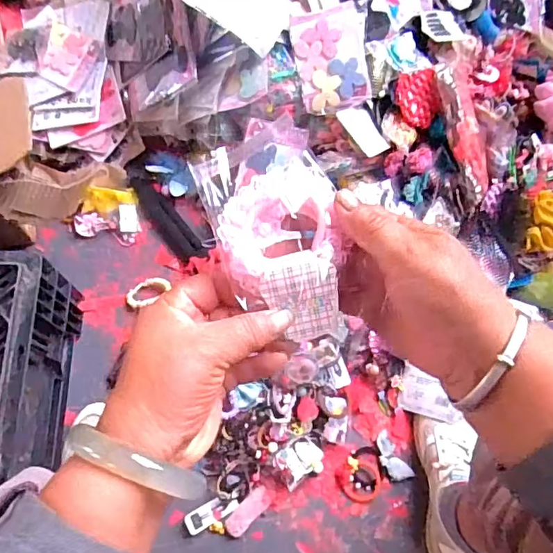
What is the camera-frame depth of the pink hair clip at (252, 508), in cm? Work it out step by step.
Edges: (269, 488), (228, 535)
Physical size parallel to the image plane ≈ 8.5 cm
Apparent size = √((269 − 228)² + (535 − 488)²) = 62 px
Focal length ≈ 500 px
Depth = focal length × physical size ÷ apparent size = 500 × 8.5 ÷ 62 = 68.5 cm
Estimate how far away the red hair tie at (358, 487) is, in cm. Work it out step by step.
Edges: (361, 458), (361, 503)
Physical size parallel to the image plane ≈ 6.3 cm
Apparent size = 503 − 458 = 45 px
Depth = focal length × physical size ÷ apparent size = 500 × 6.3 ÷ 45 = 70.0 cm
